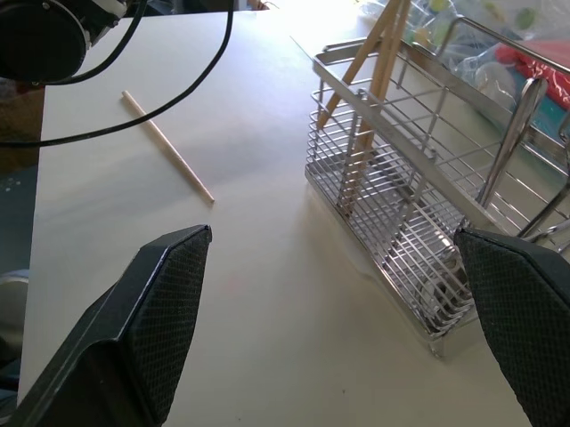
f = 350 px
Input: If I drew a straight line from point column 252, row 115 to point column 307, row 166, how long would it be? Measure in inches. A rough figure will do.
Output: 5
Input: If I drew a straight line from point column 311, row 278 to point column 283, row 41, how long would it be? Measure in inches. A rough figure will do.
Output: 19
Input: If I drew a straight line from point column 541, row 261 to point column 305, row 226, how long would it be? Measure in inches. A rough figure will do.
Output: 10
Input: From where this photo was taken, how far away is point column 283, row 41? Measure in inches. A rough figure will do.
Output: 24
Input: Between point column 541, row 261 and point column 305, row 226, which is at greater depth?
Output: point column 305, row 226
